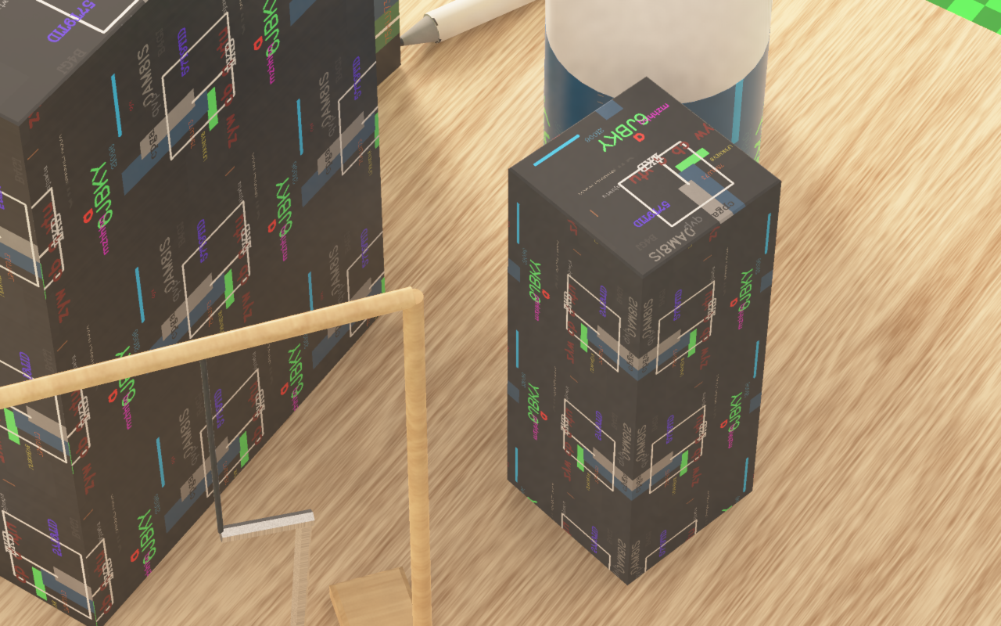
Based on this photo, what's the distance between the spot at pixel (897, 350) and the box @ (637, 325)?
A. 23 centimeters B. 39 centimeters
A
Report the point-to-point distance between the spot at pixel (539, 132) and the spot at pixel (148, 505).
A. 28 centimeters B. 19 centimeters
A
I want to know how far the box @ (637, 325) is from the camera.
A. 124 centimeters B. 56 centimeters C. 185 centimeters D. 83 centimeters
A
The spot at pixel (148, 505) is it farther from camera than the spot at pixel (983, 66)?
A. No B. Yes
A
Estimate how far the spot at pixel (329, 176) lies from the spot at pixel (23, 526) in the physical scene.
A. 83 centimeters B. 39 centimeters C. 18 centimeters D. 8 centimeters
C
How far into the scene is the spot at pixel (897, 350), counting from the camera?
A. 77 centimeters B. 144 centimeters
B
